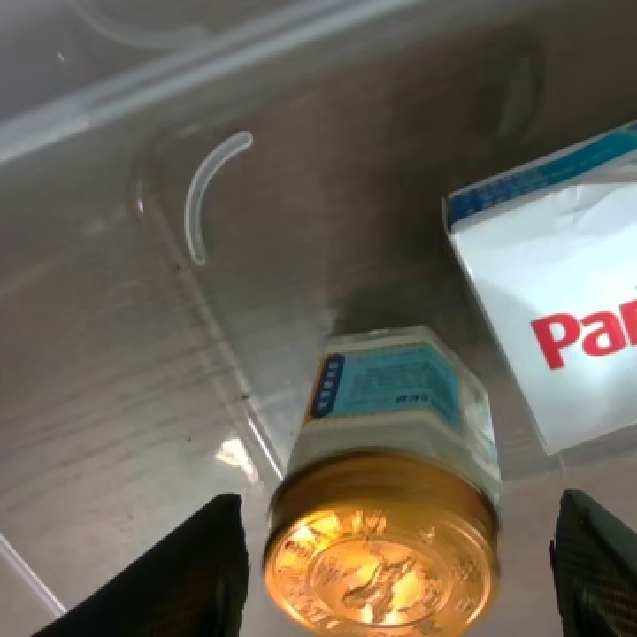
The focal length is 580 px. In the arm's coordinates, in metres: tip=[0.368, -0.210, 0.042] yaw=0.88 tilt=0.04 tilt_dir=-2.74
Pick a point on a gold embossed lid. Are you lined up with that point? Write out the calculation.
Gold embossed lid: at (381, 556)
Spot straight below the gripper: (400, 523)
Gap right in the image ≈ -0.002 m
Gap up in the image ≈ 0.007 m (measured parallel to the ground, though from here the point appears below the landing spot)
Image right, in the arm's axes = (cos(yaw), sin(yaw)) = (cos(0.88), sin(0.88)) = (0.637, 0.771)
Image up, in the arm's axes = (-sin(yaw), cos(yaw)) = (-0.771, 0.637)
Move = gap right * image right + gap up * image up = -0.002 * (0.637, 0.771) + 0.007 * (-0.771, 0.637) = (-0.007, 0.003) m
New position = tip + move = (0.368, -0.210) + (-0.007, 0.003) = (0.361, -0.207) m
Distance to move = sqrt((-0.007)^2 + 0.003^2) = 0.008 m
Lined up (within 0.02 m)? 0.008 < 0.02, so yes
